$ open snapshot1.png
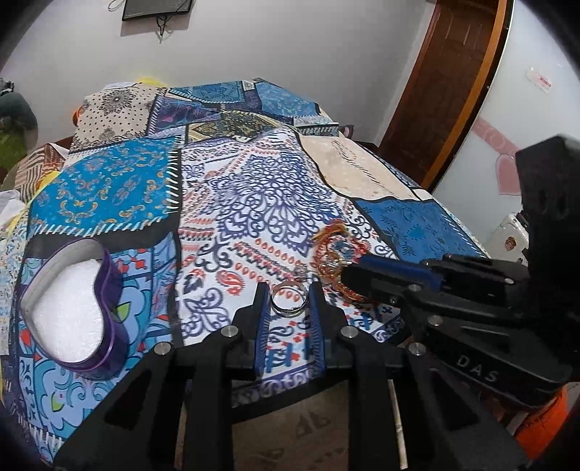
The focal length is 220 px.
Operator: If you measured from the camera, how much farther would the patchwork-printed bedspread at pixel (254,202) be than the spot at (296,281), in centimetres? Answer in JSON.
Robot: {"value_cm": 3.0}
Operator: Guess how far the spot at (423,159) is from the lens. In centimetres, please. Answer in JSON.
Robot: {"value_cm": 158.1}
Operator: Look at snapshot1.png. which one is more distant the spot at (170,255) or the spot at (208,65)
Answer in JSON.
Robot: {"value": "spot at (208,65)"}
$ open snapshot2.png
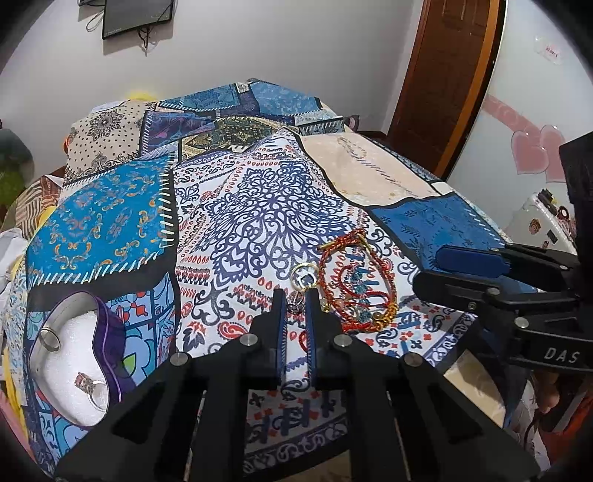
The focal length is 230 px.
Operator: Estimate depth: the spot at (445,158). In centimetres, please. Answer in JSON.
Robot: {"value_cm": 98.6}
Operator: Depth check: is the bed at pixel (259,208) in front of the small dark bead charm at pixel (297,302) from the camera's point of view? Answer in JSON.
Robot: {"value": false}
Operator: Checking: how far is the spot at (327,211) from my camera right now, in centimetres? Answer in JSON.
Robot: {"value_cm": 18.6}
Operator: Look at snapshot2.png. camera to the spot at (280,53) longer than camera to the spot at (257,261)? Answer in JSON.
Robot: {"value": true}
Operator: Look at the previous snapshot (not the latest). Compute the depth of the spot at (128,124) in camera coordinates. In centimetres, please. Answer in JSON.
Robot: {"value_cm": 36.9}
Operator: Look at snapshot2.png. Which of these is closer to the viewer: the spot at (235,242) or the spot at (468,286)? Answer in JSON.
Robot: {"value": "spot at (468,286)"}
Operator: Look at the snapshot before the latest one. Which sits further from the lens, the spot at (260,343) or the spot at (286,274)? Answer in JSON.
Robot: {"value": "spot at (286,274)"}
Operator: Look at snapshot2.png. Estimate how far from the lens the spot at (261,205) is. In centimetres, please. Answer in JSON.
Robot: {"value_cm": 16.5}
